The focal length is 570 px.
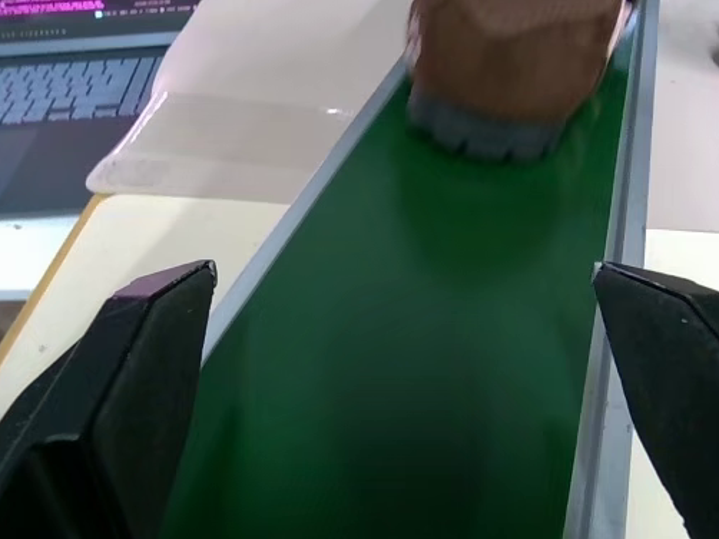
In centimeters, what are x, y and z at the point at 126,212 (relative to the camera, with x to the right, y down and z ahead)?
(-10.6, -2.6, 25.6)

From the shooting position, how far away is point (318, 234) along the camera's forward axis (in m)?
0.165

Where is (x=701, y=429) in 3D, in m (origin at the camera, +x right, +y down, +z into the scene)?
(0.045, 0.021, 0.074)

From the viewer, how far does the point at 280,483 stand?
111 mm

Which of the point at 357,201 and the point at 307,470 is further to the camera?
the point at 357,201

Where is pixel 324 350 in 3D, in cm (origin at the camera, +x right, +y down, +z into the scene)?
(-0.8, 1.9, 13.2)

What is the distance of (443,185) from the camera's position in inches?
7.05

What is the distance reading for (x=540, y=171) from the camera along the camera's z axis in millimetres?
182

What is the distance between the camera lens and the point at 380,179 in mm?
184

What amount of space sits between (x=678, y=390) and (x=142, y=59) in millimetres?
530

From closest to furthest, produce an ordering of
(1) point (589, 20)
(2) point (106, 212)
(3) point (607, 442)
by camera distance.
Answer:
1. (3) point (607, 442)
2. (1) point (589, 20)
3. (2) point (106, 212)

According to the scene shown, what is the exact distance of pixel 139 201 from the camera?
26.1cm

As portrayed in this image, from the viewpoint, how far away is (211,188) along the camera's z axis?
26.6 cm

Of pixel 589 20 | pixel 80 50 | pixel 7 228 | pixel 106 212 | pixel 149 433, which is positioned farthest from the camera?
pixel 80 50

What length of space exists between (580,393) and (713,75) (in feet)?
1.063

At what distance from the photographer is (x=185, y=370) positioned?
3.46 inches

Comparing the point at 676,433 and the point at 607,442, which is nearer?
the point at 676,433

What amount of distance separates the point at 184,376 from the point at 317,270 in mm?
70

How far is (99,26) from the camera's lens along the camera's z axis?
46.5 centimetres

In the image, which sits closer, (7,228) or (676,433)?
(676,433)

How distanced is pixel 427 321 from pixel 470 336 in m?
0.011

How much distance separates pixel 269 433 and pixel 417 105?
0.421 feet
